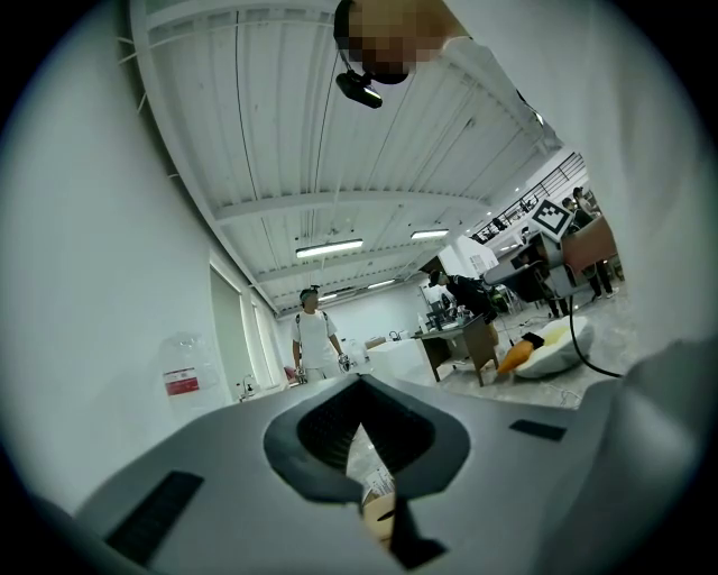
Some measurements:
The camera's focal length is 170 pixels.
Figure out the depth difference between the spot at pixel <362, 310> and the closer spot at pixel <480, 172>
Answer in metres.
3.17 metres behind.
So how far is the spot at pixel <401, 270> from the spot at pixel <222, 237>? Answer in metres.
4.65 metres or so.
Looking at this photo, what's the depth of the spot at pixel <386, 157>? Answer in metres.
Looks like 1.86 metres.
